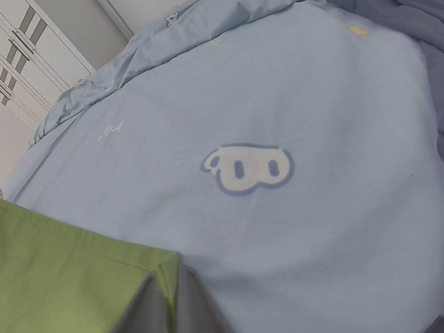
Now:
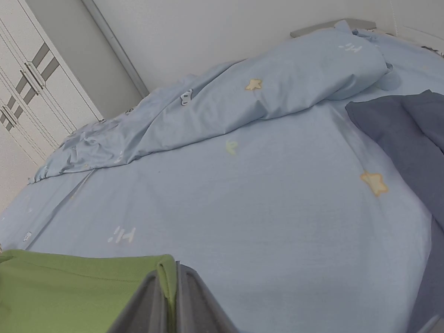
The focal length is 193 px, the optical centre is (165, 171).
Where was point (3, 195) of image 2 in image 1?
[8, 170]
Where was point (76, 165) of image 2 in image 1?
[71, 111]
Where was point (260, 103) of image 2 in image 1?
[241, 4]
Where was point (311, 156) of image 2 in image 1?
[292, 26]
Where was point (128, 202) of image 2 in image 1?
[119, 109]
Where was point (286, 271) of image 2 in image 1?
[275, 93]
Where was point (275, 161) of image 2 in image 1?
[257, 37]
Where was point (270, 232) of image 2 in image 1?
[254, 74]
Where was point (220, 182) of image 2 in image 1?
[205, 64]
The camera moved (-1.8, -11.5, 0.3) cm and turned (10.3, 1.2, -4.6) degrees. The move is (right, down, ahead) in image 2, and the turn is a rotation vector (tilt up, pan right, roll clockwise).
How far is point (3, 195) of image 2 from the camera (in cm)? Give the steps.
In image 1: (8, 170)
Lens distortion: too large to triangulate
Estimated depth ≈ 206.8 cm
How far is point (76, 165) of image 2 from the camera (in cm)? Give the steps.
In image 1: (71, 111)
Lens distortion: too large to triangulate
Estimated depth ≈ 70.1 cm
